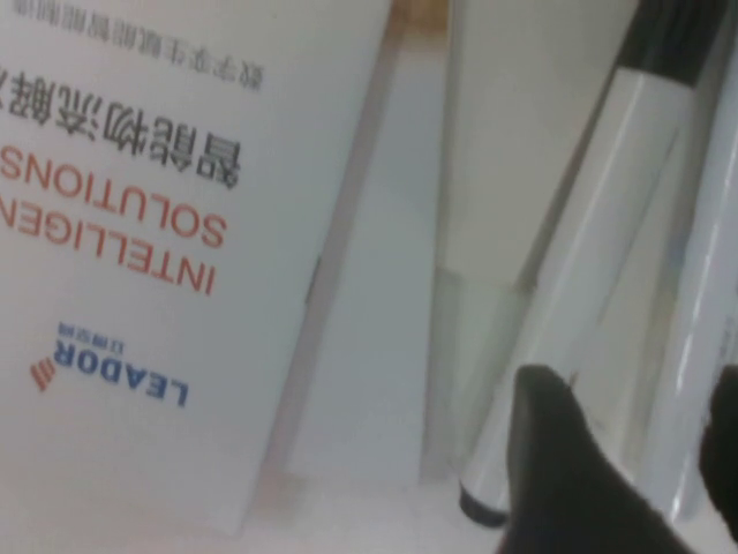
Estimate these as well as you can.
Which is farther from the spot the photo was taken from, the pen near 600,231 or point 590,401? Point 590,401.
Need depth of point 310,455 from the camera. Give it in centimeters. 19.0 centimeters.
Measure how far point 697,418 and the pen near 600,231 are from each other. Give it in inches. 2.1 inches.
